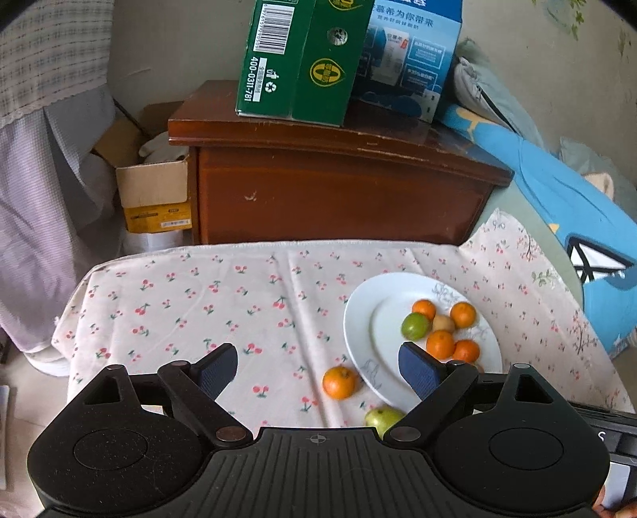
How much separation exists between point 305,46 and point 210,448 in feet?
1.012

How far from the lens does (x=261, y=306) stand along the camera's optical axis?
0.317 m

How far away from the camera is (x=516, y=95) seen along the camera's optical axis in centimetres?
65.7

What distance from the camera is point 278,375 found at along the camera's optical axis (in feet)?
0.855

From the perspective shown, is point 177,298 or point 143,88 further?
point 143,88

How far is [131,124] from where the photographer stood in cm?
51.1

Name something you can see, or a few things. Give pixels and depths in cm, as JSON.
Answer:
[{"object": "blue carton", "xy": [410, 52], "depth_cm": 42.0}, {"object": "brown wooden cabinet", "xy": [339, 191], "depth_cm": 36.5}, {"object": "green carton", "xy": [299, 60], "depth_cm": 23.3}, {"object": "cardboard box", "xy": [155, 195], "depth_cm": 41.8}, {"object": "cherry-print cloth", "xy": [199, 303], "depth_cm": 30.1}, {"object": "green fruit", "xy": [382, 418], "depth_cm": 22.6}]

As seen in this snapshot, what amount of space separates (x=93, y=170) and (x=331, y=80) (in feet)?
1.208

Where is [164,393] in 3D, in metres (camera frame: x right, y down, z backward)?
(-0.049, 0.038, -0.080)

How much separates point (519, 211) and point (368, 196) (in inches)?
9.99

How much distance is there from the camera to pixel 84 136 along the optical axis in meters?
0.308

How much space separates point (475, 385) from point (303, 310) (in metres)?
0.251

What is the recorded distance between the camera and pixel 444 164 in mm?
350

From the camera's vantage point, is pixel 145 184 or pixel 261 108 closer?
pixel 261 108

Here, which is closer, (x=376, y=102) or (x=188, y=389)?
(x=188, y=389)

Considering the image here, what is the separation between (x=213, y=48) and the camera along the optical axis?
0.493 m

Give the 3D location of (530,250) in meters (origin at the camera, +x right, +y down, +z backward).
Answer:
(0.320, -0.038, -0.366)

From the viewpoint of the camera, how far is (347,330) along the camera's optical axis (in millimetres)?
295
